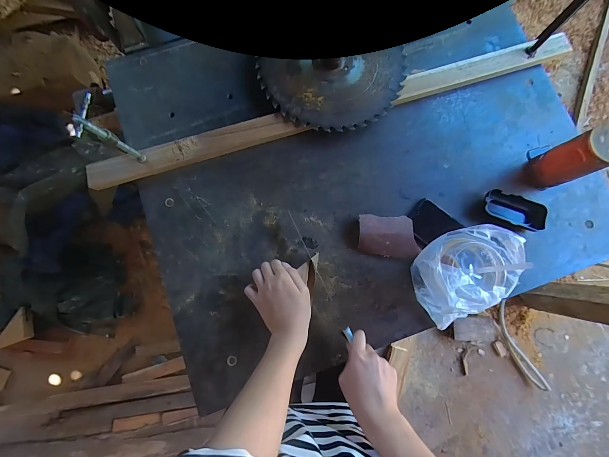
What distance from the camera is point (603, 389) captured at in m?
1.160

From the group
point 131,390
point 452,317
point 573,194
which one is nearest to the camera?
point 452,317

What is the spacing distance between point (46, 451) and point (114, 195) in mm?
1005

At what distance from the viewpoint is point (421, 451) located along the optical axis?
0.329 metres

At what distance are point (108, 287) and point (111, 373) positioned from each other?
0.345 m

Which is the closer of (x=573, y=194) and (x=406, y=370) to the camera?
(x=573, y=194)

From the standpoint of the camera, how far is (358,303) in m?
0.487

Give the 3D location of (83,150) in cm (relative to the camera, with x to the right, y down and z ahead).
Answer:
(-95.2, -33.5, 117.9)

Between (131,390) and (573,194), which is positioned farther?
(131,390)

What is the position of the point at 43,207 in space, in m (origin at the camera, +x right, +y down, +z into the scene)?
(-0.986, -0.078, 1.037)

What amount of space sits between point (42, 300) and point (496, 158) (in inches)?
61.05

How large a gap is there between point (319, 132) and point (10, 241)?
1301mm

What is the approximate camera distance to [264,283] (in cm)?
43.7

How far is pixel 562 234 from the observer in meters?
0.506

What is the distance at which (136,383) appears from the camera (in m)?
1.087

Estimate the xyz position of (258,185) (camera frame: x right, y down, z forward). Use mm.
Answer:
(-87, -82, 522)

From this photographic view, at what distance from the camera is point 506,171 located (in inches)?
21.18

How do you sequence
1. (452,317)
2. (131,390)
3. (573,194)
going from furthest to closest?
(131,390)
(573,194)
(452,317)

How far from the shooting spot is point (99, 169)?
50.8 centimetres

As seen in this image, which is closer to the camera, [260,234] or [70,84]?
[260,234]

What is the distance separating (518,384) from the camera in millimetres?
1160

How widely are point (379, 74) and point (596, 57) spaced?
162.6 cm

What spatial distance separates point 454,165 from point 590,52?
5.172 feet
